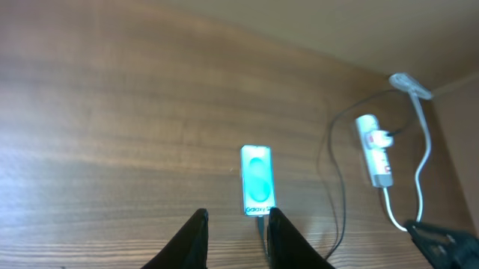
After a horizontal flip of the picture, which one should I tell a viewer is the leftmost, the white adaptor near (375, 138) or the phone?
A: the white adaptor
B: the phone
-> A
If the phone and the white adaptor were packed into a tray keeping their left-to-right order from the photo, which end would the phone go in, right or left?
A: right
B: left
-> B
